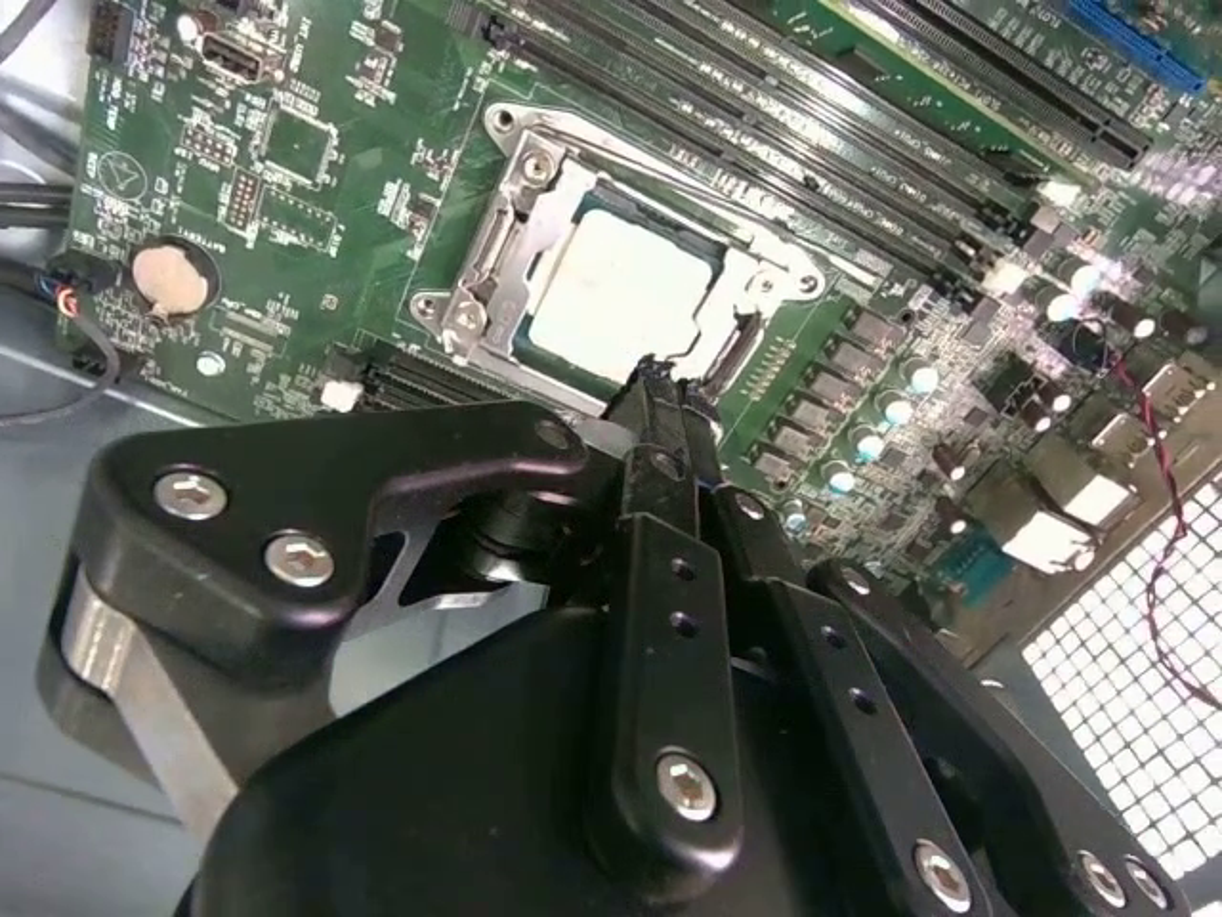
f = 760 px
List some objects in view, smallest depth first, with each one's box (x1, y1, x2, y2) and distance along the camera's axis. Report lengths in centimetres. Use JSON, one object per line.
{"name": "black RAM slot", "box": [857, 0, 1151, 170], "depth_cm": 17.5}
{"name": "blue connector slot", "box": [1062, 0, 1207, 96], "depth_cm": 18.4}
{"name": "black RAM slot", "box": [542, 2, 962, 252], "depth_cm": 19.0}
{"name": "black RAM slot", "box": [624, 0, 989, 220], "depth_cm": 19.0}
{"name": "black RAM slot", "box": [628, 0, 1027, 212], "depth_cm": 19.1}
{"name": "white metal grille", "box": [1023, 480, 1222, 879], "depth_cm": 19.1}
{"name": "red wire", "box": [1111, 355, 1222, 711], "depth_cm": 19.2}
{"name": "red wire", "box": [55, 287, 80, 319], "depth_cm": 19.6}
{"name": "black RAM slot", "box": [500, 32, 943, 275], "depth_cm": 19.6}
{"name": "green motherboard", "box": [69, 0, 1222, 602], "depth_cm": 20.7}
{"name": "blue connector slot", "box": [932, 527, 1014, 608], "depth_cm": 25.8}

